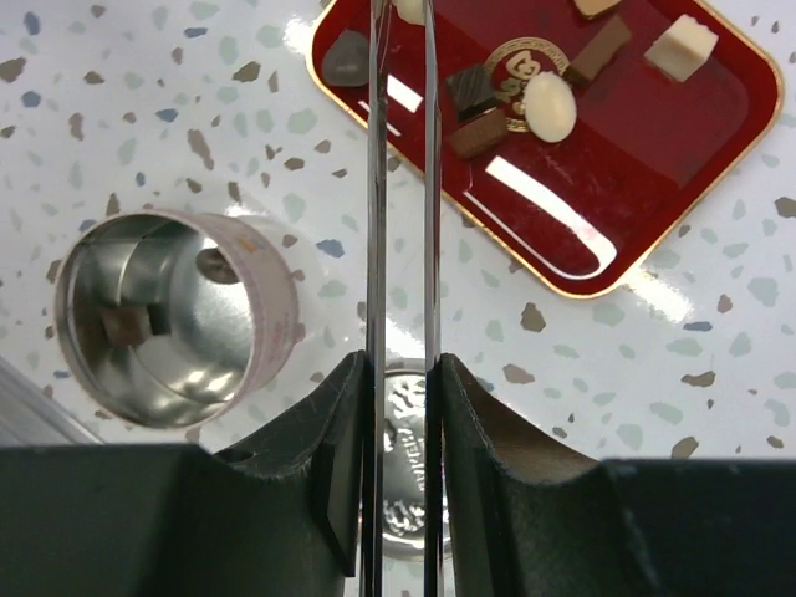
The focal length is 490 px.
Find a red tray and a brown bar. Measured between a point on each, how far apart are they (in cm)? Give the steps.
Red tray: pixel (578, 208), depth ≈ 30.0 cm
Brown bar: pixel (485, 131), depth ≈ 28.1 cm
Offset across the image ≈ 7.3 cm
Depth offset = 30.0 - 28.1 = 1.9 cm
Distance = sqrt(offset across the image^2 + depth offset^2) = sqrt(7.3^2 + 1.9^2) = 7.5 cm
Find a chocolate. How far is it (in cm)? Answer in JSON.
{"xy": [603, 46], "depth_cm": 26.7}
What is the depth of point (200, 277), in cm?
34.5
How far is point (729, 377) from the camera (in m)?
0.301
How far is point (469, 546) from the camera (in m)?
0.078
